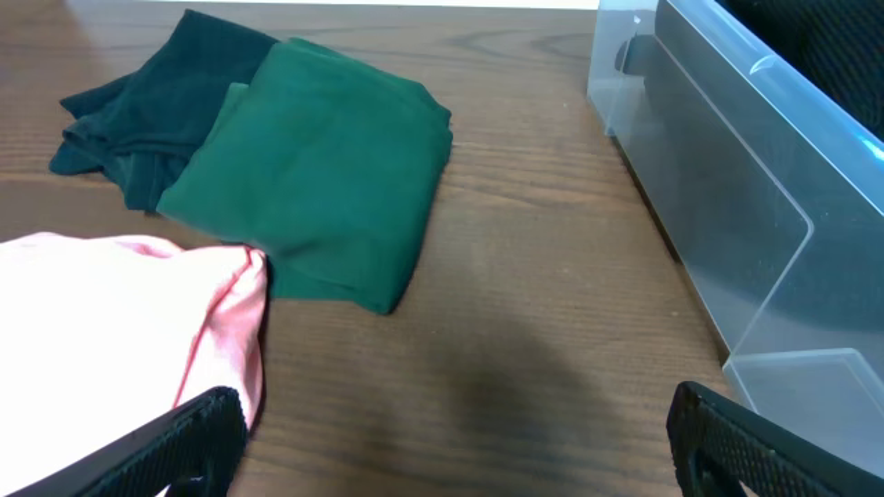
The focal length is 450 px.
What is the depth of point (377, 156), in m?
0.265
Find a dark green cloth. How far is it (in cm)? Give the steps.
Pixel: (308, 181)
Edges: (209, 138), (426, 220)
Apparent span = sqrt((426 - 209)^2 + (220 - 138)^2) = 232 px
Physical span: about 12.4 cm
Distance = focal length * physical span / apparent span = 450 * 12.4 / 232 = 24.1 cm
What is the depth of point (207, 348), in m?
0.199
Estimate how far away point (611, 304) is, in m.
0.258
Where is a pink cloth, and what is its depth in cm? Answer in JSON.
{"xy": [130, 311], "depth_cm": 20.1}
